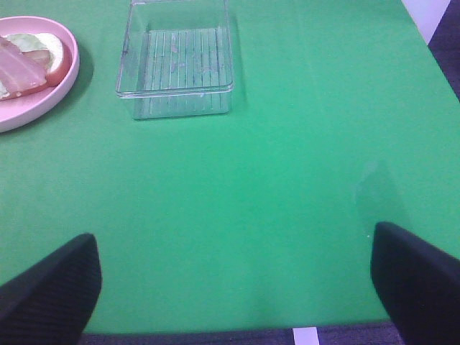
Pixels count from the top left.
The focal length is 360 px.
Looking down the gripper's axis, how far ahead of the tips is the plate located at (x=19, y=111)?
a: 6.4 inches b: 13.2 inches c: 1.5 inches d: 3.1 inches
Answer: b
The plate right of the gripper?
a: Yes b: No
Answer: b
